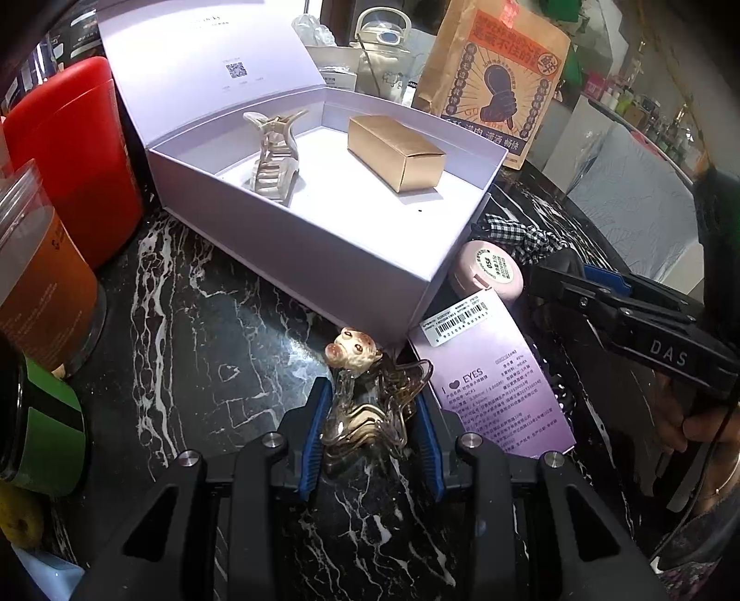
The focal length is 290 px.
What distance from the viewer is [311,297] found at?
0.148 meters

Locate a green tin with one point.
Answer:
(41,430)

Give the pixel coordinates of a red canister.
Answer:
(69, 156)

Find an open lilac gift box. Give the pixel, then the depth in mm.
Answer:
[351, 258], 109 mm

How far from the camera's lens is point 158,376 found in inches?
4.56

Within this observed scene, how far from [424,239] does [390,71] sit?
0.367 m

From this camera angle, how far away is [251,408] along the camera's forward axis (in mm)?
119

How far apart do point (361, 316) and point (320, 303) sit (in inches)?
1.04

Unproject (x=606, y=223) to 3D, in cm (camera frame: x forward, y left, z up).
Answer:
(59.3, -70.6, 26.7)

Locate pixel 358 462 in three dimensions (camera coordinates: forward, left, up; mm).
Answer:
(114, 5, -66)

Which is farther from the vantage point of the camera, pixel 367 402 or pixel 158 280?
pixel 158 280

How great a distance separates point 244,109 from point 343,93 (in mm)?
125

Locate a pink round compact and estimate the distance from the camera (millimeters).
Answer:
[490,273], 160 millimeters

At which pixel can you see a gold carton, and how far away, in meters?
(397, 150), 0.200 meters

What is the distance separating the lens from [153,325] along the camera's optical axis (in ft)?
0.427

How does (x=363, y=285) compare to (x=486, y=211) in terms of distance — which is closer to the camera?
(x=363, y=285)

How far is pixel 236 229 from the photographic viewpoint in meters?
0.142

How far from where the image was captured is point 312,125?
0.283m

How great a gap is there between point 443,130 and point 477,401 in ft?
0.843

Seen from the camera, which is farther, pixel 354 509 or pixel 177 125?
pixel 177 125

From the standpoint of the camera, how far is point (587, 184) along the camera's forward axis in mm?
617

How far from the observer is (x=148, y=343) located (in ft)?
0.406
